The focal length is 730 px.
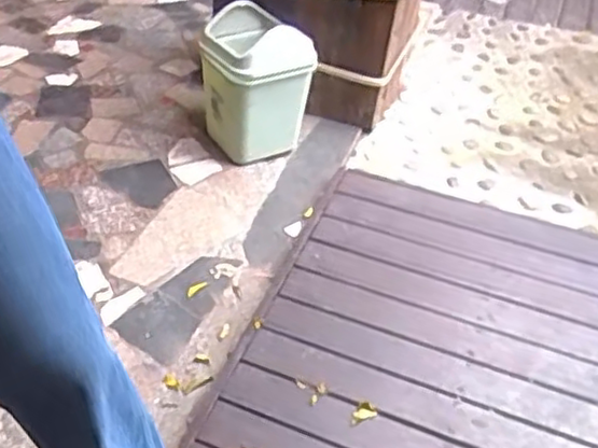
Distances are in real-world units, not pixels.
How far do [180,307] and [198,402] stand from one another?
23.7 cm

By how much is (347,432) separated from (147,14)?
1.78 m

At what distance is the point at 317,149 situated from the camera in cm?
194.2

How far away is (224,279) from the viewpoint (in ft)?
4.87

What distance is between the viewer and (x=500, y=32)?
8.572ft

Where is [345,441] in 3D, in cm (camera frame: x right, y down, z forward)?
(7.2, 34.6, 115.2)

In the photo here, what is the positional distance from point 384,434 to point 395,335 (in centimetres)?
22.7

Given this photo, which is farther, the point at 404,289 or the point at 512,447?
the point at 404,289

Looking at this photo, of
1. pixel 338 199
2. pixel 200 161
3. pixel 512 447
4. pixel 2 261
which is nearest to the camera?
pixel 2 261

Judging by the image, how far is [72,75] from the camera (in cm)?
212.8

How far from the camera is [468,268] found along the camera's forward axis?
5.007ft

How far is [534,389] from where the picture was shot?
1298 millimetres

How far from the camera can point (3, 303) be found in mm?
559

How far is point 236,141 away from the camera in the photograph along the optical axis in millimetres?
1760

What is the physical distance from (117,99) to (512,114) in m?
1.10

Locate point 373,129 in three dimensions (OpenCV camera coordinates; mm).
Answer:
(189, -246, 1998)

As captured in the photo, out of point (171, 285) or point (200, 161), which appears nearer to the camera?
point (171, 285)

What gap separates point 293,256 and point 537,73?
1.17 metres

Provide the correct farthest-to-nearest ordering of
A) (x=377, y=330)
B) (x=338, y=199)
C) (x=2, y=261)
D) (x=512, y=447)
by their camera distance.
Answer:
(x=338, y=199) > (x=377, y=330) > (x=512, y=447) > (x=2, y=261)

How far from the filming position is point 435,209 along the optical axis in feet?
5.54

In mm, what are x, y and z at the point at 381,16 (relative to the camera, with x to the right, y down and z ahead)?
(189, -492, 1829)

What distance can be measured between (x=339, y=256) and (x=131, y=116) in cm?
78.7

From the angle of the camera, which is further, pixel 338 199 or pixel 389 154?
pixel 389 154
